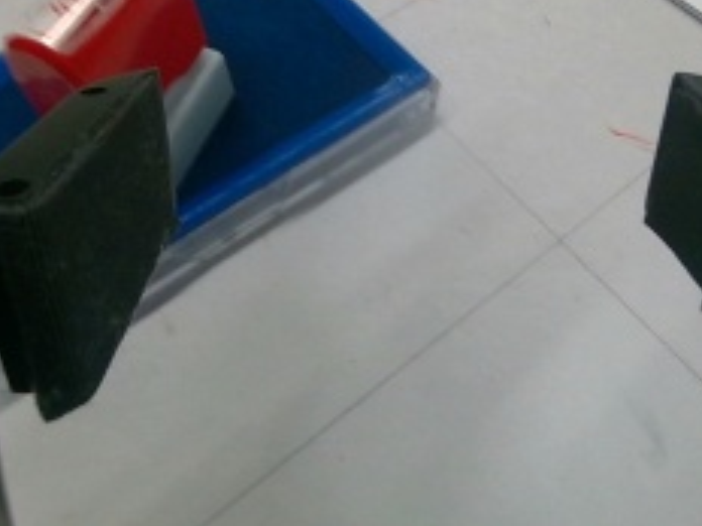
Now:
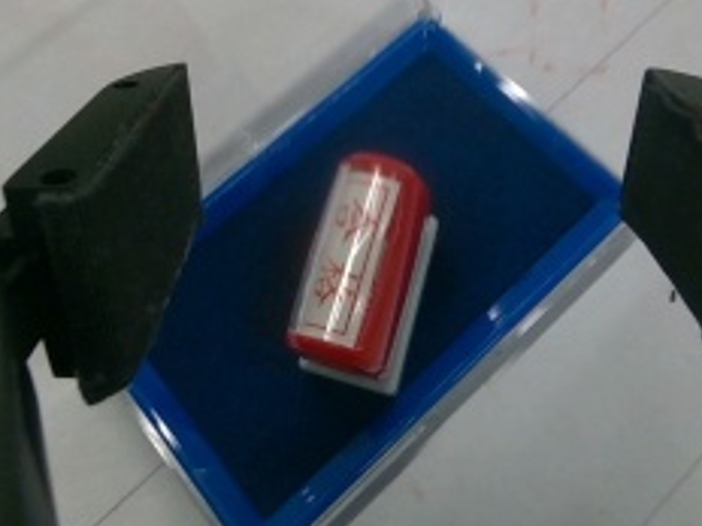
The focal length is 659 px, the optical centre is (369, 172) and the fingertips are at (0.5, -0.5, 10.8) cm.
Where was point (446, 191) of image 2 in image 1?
[252, 58]
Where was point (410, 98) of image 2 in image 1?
out of view
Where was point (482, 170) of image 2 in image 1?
[291, 43]
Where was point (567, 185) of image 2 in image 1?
[367, 60]
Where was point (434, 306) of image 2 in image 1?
[218, 145]
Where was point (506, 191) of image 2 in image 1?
[310, 61]
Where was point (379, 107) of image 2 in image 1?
out of view
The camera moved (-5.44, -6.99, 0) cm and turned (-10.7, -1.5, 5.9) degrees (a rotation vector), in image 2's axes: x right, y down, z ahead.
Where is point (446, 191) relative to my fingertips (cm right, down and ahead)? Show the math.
Same point in image 1: (252, 58)
Lens distortion: small
Without the rotation = (252, 58) rotated by (10.7, 1.5, -5.9) degrees = (246, -61)
Parallax in y = -61 − 191 = -252 px
Pixels from centre = -61 − 172 = -233 px
Depth = (focal length × move down − pixels from centre × move ahead) / parallax = (659 × (-6.99) − (-233) × 0) / (-252) = (-4606.41 − 0) / (-252) = -4606.41 / (-252) = 18.3 cm
Right of the camera = (x − centre x) × depth / focal length = (446 − 369) × 18.3 / 659 = 2.1 cm
Down from the camera = (y − centre y) × depth / focal length = (191 − 172) × 18.3 / 659 = 0.5 cm
From the fingertips = (right, down, depth) − fingertips = (2.1, 0.5, 18.3) − (0.5, -0.5, 10.8) = (1.6, 1.0, 7.5) cm
Between the fingers? no
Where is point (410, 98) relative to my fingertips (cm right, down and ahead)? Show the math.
Same point in image 1: out of view, so can't triangulate
Depth ≈ 19.2 cm
Right of the camera = (x − centre x) × depth / focal length = (410 − 369) × 19.2 / 659 = 1.2 cm
Down from the camera = (y − centre y) × depth / focal length = (98 − 172) × 19.2 / 659 = -2.2 cm
From the fingertips = (right, down, depth) − fingertips = (1.2, -2.2, 19.2) − (0.5, -0.5, 10.8) = (0.7, -1.7, 8.4) cm
Between the fingers? no
